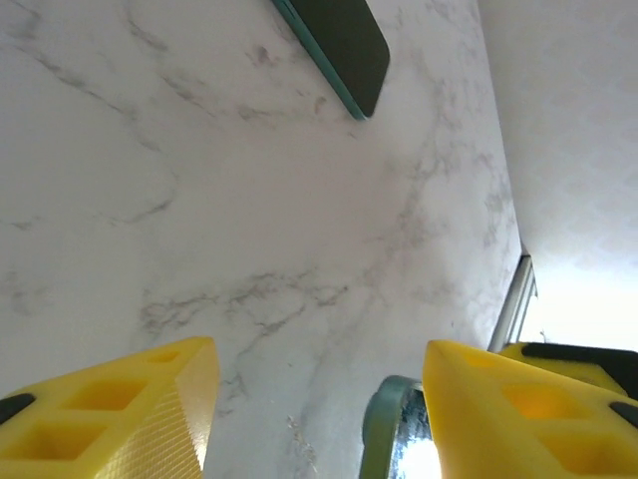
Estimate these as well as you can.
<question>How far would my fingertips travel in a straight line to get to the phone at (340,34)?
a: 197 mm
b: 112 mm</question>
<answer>a</answer>
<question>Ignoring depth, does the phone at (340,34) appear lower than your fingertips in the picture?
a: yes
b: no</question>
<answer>b</answer>
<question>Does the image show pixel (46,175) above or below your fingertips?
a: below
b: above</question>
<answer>b</answer>
